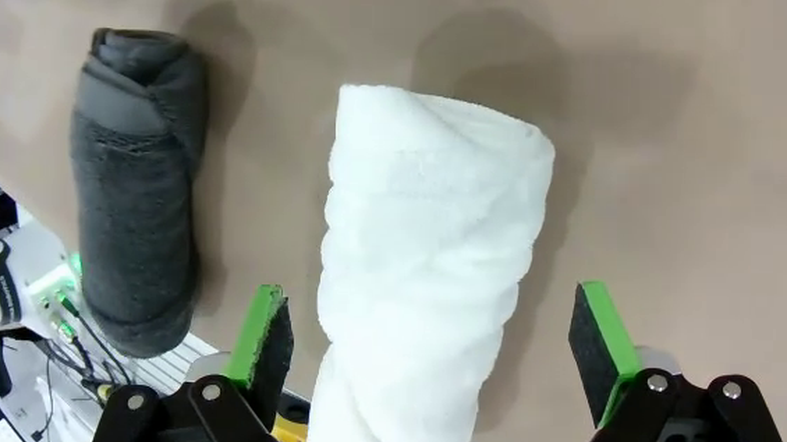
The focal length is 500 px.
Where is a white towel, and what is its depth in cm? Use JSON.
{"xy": [426, 273], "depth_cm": 16.5}
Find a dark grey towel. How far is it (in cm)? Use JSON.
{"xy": [137, 193], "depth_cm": 22.7}
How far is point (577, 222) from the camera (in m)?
0.218
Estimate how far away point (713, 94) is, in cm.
18.4
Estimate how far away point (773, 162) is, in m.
0.181
